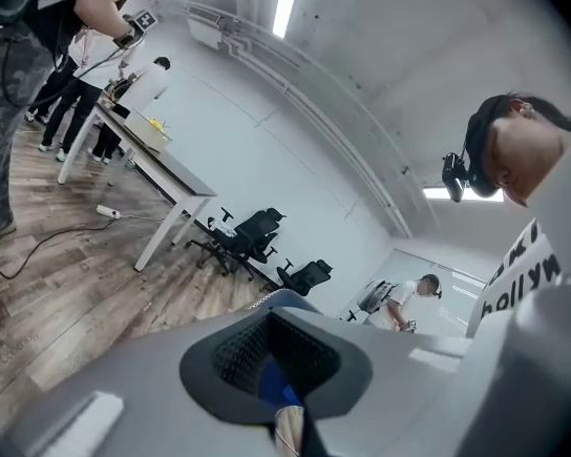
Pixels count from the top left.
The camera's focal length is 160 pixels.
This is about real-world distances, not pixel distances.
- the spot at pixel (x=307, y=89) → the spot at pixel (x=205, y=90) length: 1.89 m
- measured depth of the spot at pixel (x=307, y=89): 2.38 m
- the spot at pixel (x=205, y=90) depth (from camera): 2.15 m
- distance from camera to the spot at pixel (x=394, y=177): 2.86 m
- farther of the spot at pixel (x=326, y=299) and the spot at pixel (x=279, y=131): The spot at pixel (x=326, y=299)
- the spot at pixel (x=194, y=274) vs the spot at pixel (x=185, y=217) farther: The spot at pixel (x=185, y=217)
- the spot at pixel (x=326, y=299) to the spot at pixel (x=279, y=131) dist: 3.43 m
